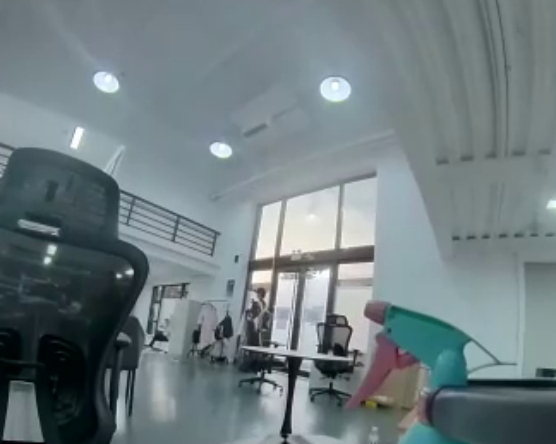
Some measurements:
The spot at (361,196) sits 5.12 meters from the camera.
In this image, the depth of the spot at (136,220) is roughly 5.33 meters.
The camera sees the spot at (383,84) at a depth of 1.57 meters.
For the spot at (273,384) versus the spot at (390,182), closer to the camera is the spot at (273,384).
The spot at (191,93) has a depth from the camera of 4.97 meters.
